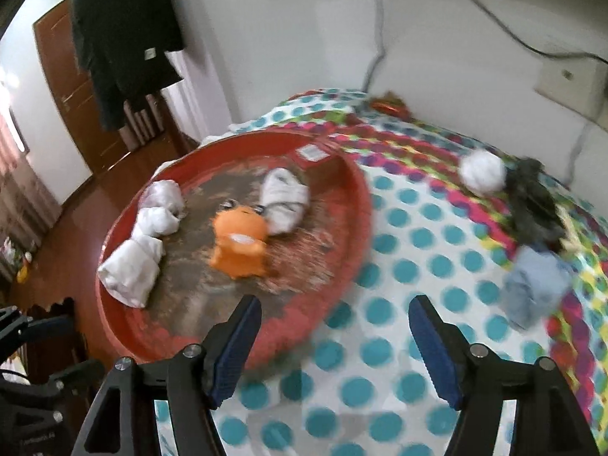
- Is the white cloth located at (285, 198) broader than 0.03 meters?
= yes
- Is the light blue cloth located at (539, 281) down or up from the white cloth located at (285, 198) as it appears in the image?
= down
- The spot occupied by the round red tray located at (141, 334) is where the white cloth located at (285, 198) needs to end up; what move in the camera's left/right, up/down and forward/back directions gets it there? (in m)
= left 0.147 / down 0.135 / back 0.054
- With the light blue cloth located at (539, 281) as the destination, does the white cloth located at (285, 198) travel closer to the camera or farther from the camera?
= closer
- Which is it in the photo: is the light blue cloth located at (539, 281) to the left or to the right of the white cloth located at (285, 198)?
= right
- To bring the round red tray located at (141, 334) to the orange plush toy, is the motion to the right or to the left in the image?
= right
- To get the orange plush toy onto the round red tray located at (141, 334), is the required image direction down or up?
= down
